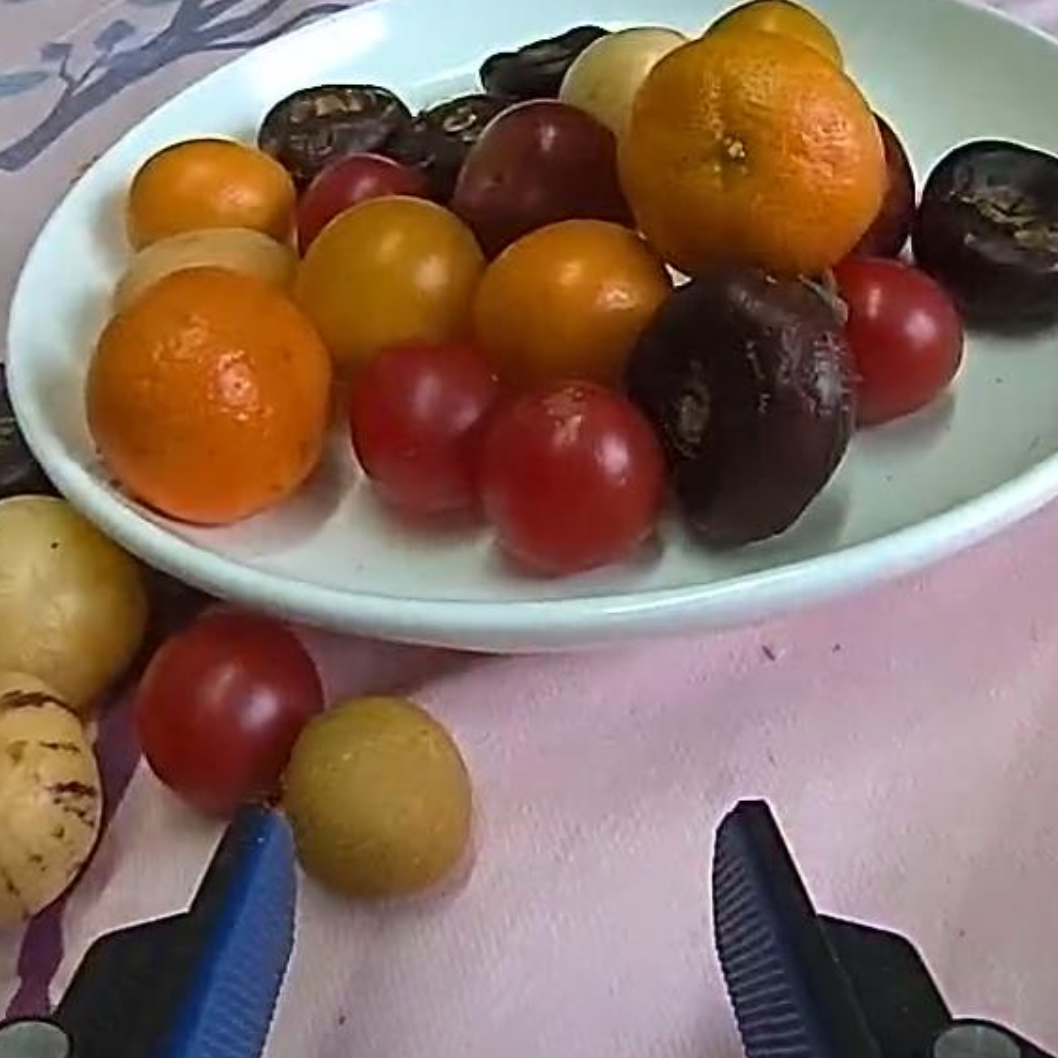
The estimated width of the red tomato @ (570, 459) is 0.028 m.
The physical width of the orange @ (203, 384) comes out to 0.042 m.
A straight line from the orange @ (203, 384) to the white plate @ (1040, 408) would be 0.147 m long.
